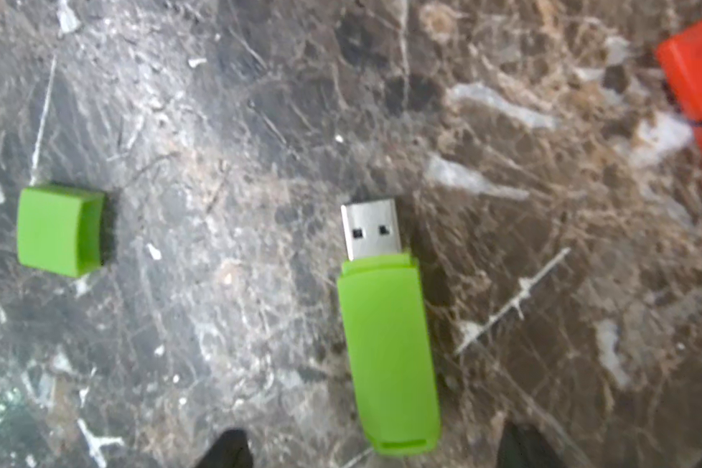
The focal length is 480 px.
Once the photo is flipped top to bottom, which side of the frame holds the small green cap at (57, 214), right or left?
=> Left.
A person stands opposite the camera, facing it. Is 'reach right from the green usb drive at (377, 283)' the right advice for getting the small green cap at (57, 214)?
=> Yes.
